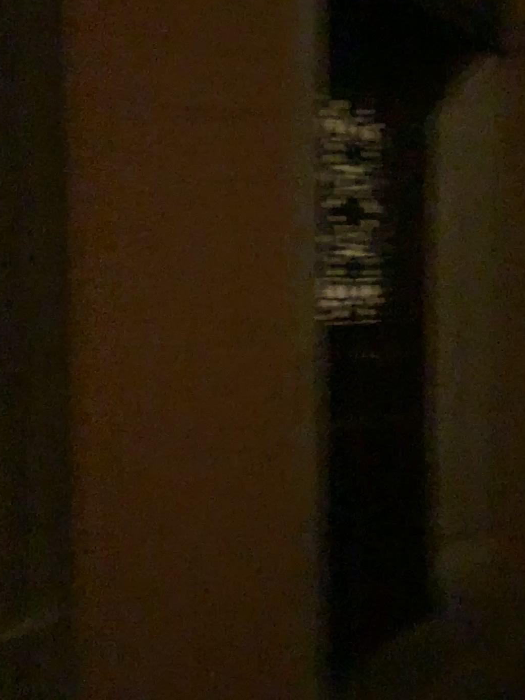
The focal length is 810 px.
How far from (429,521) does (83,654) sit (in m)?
1.74

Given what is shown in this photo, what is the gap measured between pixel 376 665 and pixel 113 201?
1.71 metres

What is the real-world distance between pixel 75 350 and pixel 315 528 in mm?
868

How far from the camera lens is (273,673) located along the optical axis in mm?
1879

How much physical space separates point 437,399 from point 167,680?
1.60 m

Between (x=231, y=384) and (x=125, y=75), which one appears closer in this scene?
(x=125, y=75)

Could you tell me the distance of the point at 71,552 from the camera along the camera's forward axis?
1.38 meters

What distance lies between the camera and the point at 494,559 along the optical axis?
9.70 ft

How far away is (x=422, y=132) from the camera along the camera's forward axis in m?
2.73

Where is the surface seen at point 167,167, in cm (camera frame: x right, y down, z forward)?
(-18, -35, 154)

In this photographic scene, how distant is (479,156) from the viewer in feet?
9.28

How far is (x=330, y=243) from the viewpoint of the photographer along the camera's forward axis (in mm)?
2024

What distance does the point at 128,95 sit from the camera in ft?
4.75

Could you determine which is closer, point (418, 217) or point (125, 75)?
point (125, 75)

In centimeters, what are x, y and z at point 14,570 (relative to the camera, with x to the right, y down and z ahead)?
(-41, 37, 136)

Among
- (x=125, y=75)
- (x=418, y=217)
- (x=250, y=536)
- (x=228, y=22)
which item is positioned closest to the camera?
(x=125, y=75)

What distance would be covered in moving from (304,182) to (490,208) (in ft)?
3.91

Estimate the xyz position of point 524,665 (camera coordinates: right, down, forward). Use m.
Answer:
(0.86, 1.03, 2.70)

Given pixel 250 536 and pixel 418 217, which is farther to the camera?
pixel 418 217

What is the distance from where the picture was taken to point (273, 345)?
5.96 feet

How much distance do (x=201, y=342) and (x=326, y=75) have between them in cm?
81

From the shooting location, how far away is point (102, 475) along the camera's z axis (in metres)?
1.44

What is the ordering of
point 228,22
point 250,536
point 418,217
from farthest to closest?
point 418,217 → point 250,536 → point 228,22
